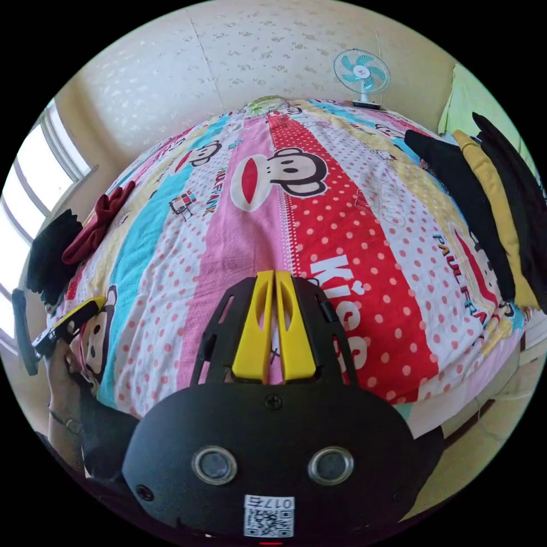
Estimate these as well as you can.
| closer one (the surface at (275, 138), the surface at (183, 379)) | the surface at (183, 379) |
| depth of the surface at (369, 231) | 136 mm |
| the surface at (230, 158) depth (from camera) | 282 mm |
| the surface at (183, 379) to the surface at (275, 138) straight line | 453 mm |
| the surface at (323, 326) range from camera | 76 mm |
